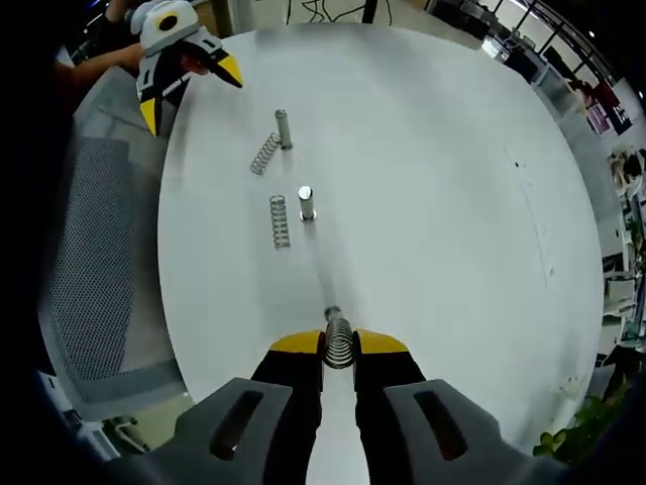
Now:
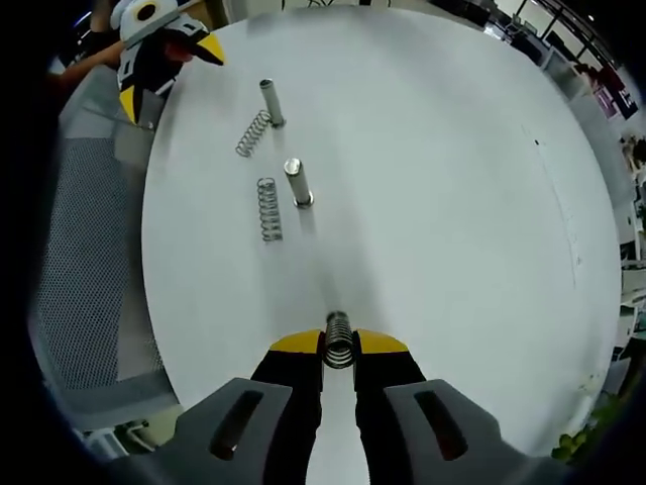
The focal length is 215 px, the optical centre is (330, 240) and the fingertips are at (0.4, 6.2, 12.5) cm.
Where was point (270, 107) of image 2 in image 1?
[281, 133]
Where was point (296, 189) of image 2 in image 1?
[304, 207]
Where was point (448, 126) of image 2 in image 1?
[434, 151]
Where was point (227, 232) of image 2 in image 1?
[242, 240]
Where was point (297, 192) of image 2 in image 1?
[304, 209]
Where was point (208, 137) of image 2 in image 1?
[222, 152]
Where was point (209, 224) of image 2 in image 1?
[225, 232]
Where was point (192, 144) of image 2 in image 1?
[207, 157]
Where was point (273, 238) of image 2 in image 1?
[283, 246]
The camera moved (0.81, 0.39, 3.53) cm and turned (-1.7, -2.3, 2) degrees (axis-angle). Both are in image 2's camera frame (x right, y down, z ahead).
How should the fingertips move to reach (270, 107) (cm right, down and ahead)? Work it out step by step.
In image 1: (281, 133)
Lens distortion: too large to triangulate
Depth by eye ~ 16.1 cm
Right of the camera ~ -5.5 cm
Down from the camera ~ -11.9 cm
Offset = (right, down, depth) - fingertips = (-5.5, -11.9, 16.1) - (0.4, 6.2, 12.5) = (-5.9, -18.1, 3.6) cm
Between the fingers? no
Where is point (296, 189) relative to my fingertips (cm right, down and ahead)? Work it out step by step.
In image 1: (304, 207)
Lens distortion: too large to triangulate
Depth by eye ~ 13.7 cm
Right of the camera = (x - centre x) * depth / focal length = (296 - 330) * 13.7 / 215 = -2.2 cm
Down from the camera = (y - centre y) * depth / focal length = (189 - 240) * 13.7 / 215 = -3.2 cm
Offset = (right, down, depth) - fingertips = (-2.2, -3.2, 13.7) - (0.4, 6.2, 12.5) = (-2.6, -9.4, 1.2) cm
Between the fingers? no
